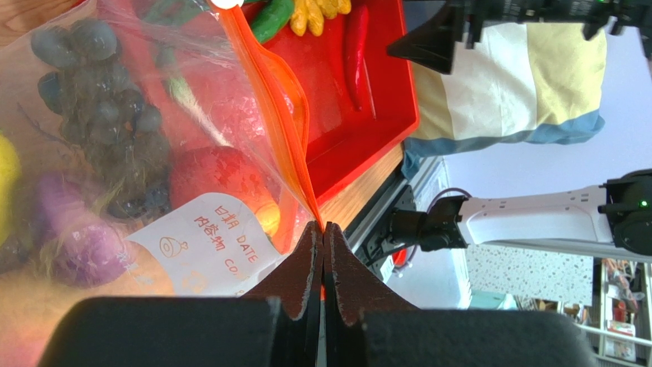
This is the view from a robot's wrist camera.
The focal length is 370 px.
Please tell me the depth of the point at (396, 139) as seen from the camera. About 54.4 centimetres
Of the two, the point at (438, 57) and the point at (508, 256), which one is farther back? The point at (508, 256)
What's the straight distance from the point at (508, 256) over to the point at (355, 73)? About 242.3 centimetres
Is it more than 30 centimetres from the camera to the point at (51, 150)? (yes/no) No
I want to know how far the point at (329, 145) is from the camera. About 53.5 centimetres
